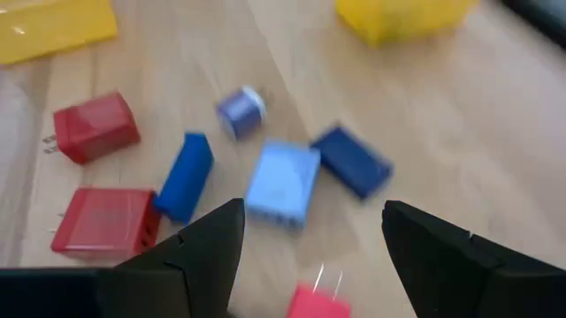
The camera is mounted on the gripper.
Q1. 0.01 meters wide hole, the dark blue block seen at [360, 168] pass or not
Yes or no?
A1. no

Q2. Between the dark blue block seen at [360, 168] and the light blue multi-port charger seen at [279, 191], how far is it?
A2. about 0.066 meters

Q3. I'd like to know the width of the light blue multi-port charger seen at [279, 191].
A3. about 0.042 meters

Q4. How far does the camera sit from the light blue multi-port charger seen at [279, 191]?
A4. about 0.199 meters

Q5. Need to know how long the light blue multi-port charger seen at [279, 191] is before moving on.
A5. about 0.060 meters

